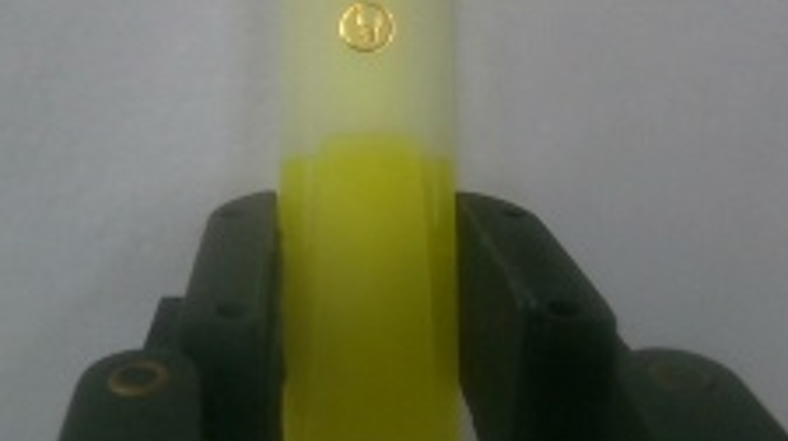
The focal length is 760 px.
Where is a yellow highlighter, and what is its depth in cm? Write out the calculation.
Pixel: (369, 15)
Endpoints: (283, 125), (448, 123)
Size in pixels = √((448 - 283)² + (125 - 123)²) = 165 px
Real size ≈ 2.1 cm
Depth = focal length × real size / size in pixels = 760 × 2.1 / 165 = 9.7 cm
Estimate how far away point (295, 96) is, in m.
0.098
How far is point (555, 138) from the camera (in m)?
0.121
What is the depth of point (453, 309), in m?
0.089
